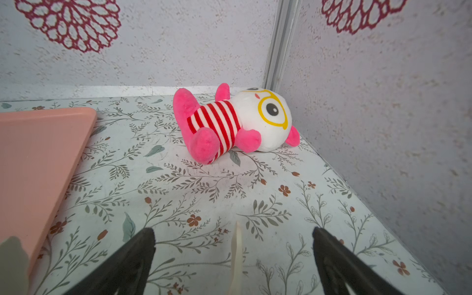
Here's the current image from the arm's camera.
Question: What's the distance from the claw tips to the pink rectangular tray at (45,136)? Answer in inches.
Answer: 13.7

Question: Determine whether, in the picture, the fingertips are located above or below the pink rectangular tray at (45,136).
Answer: below

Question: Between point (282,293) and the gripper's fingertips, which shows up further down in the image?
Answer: point (282,293)

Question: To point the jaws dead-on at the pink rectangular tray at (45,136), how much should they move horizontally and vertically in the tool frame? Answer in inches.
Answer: 11.7 to the left; 0.8 down

